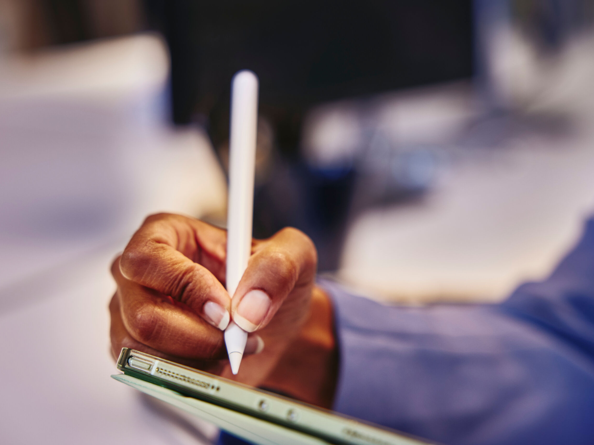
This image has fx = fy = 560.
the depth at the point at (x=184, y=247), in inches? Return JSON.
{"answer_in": 7.6}
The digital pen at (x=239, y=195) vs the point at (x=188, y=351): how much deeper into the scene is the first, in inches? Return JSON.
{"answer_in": 1.1}
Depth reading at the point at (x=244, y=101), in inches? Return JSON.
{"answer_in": 9.0}
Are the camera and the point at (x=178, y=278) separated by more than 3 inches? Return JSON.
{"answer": true}
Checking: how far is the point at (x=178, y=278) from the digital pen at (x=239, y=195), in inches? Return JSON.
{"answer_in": 1.5}
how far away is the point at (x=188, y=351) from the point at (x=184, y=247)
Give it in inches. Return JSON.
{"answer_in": 1.4}
